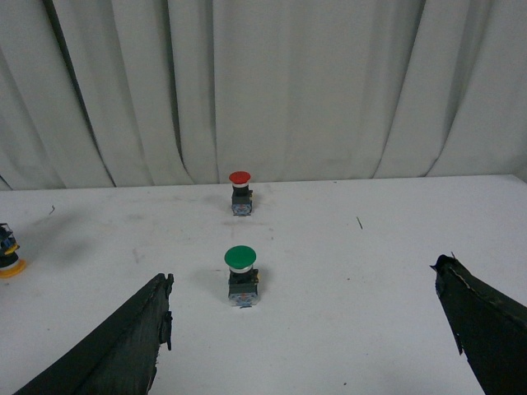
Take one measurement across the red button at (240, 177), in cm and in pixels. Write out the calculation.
Actual size ≈ 3.6 cm
Edges: (229, 177), (249, 177)
Size in pixels = 249 - 229 = 20 px
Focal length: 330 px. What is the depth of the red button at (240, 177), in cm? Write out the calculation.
Distance from the camera = focal length × actual size / size in pixels = 330 × 3.6 / 20 = 59.4 cm
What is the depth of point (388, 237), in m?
0.538
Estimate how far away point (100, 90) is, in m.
0.572
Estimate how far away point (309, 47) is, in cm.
54.0
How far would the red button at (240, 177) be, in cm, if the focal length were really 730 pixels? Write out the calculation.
Distance from the camera = focal length × actual size / size in pixels = 730 × 3.6 / 20 = 131.4 cm
